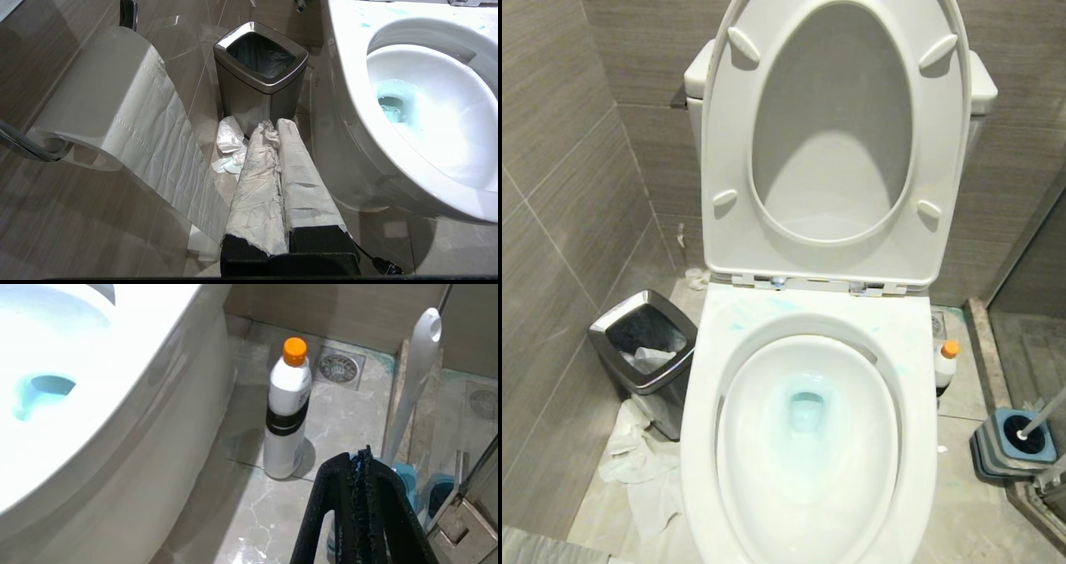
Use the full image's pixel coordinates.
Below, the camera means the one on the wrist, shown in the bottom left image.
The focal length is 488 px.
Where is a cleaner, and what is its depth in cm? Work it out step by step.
Location: (285, 411)
Edges: (267, 406), (307, 410)
Apparent size = √((307 - 267)² + (410 - 406)²) = 40 px
Actual size ≈ 6.1 cm
Depth = focal length × actual size / apparent size = 488 × 6.1 / 40 = 74.4 cm
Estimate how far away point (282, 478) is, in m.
0.865
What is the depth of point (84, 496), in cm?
44.2
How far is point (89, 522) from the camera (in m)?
0.554
